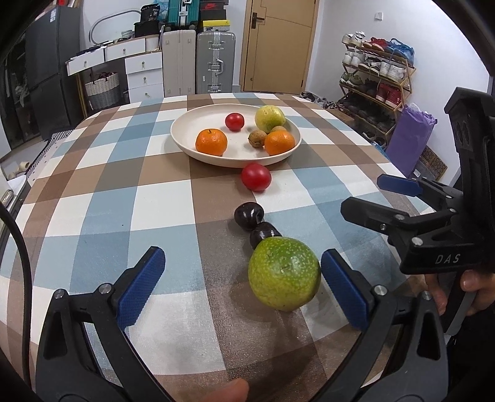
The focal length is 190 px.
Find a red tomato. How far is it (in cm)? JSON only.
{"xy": [255, 176], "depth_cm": 19.9}
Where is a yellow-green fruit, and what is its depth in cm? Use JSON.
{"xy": [269, 116], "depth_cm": 28.4}
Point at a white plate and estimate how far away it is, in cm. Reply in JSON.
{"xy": [184, 130], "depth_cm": 29.1}
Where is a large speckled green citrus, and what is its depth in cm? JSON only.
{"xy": [284, 274], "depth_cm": 10.3}
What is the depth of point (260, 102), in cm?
45.7
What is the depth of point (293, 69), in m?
2.314
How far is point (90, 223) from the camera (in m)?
0.161
